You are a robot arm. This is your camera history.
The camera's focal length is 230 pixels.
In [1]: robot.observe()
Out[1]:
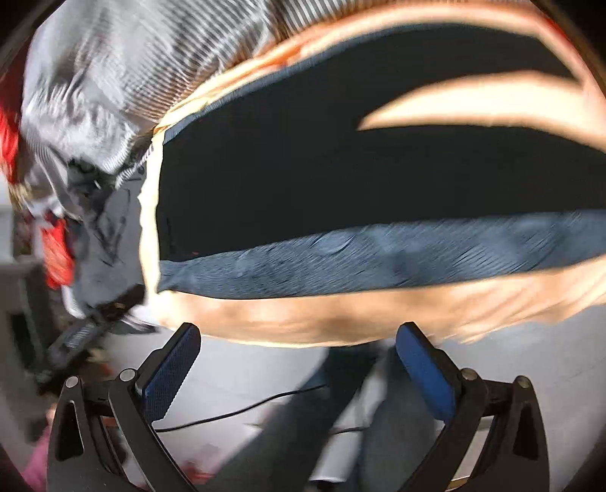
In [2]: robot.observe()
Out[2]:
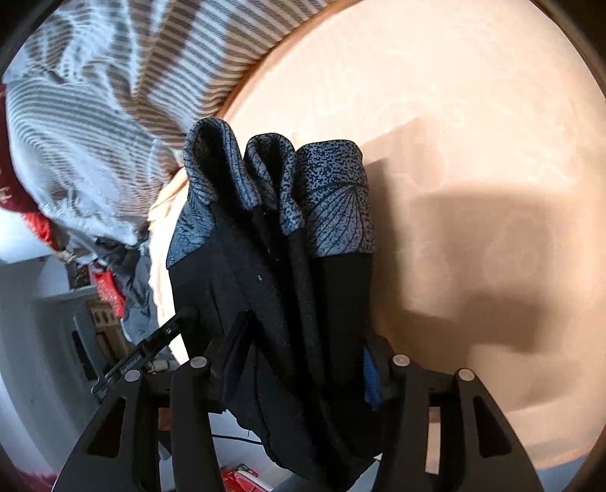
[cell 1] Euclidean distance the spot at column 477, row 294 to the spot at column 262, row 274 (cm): 25.1
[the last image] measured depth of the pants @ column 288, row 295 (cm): 8.1
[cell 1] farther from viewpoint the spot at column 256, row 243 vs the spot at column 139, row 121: spot at column 139, row 121
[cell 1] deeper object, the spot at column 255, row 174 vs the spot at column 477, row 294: spot at column 255, row 174
